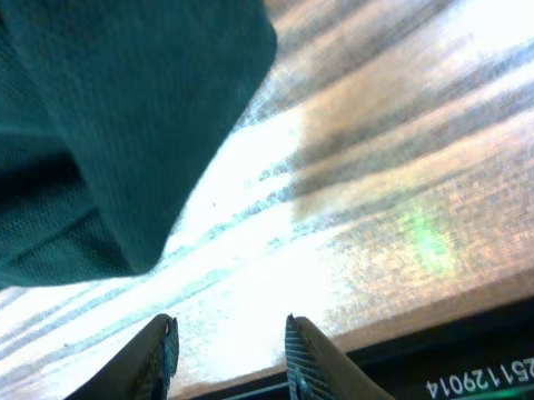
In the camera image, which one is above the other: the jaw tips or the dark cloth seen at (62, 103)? the dark cloth seen at (62, 103)
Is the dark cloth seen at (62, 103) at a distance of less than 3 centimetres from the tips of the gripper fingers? no
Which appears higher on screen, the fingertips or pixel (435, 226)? pixel (435, 226)
